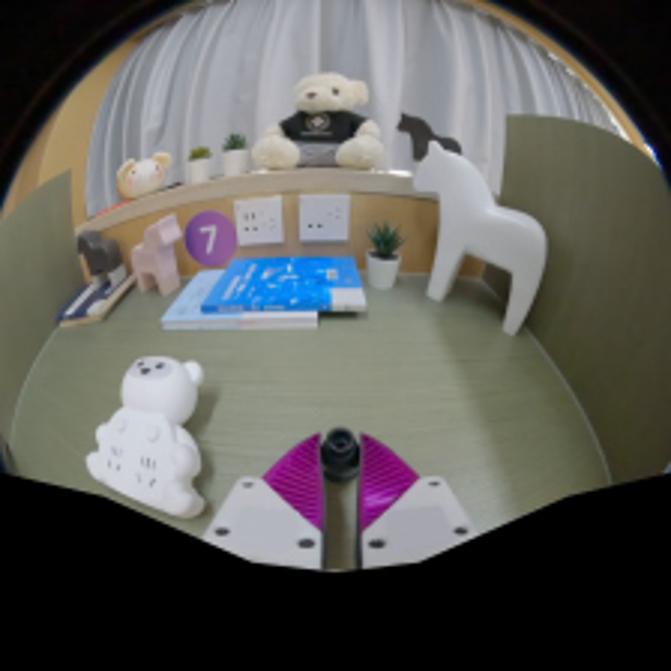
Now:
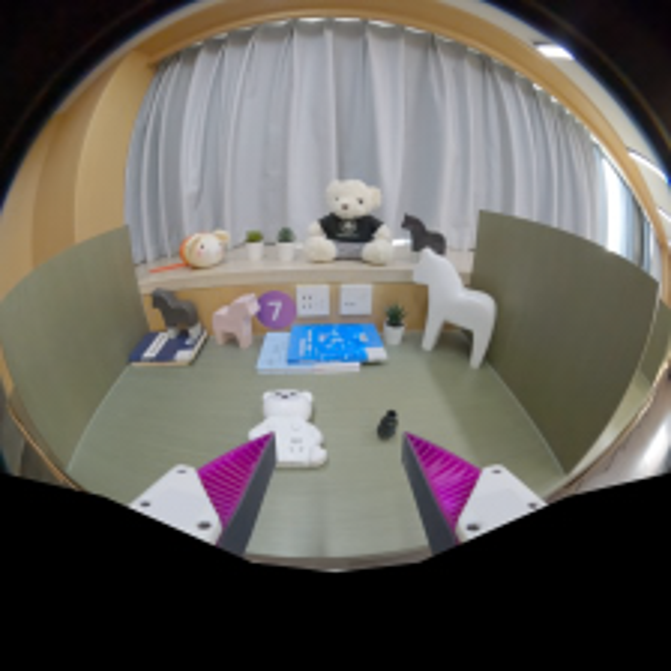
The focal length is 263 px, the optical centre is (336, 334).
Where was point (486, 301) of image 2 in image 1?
[534, 225]
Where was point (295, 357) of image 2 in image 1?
[214, 303]
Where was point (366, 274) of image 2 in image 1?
[341, 179]
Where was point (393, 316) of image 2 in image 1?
[382, 242]
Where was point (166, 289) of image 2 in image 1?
[93, 229]
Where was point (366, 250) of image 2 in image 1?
[343, 148]
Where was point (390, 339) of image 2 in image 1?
[377, 281]
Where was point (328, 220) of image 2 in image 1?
[292, 121]
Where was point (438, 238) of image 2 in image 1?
[451, 144]
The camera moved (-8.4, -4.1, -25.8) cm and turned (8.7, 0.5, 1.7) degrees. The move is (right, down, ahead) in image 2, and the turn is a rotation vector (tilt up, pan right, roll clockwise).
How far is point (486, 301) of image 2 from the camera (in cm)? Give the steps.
Same point in image 1: (534, 225)
Lens distortion: too large to triangulate
Estimated depth ≈ 54.1 cm
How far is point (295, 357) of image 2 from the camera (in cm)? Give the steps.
Same point in image 1: (214, 303)
Lens distortion: too large to triangulate
Estimated depth ≈ 60.6 cm
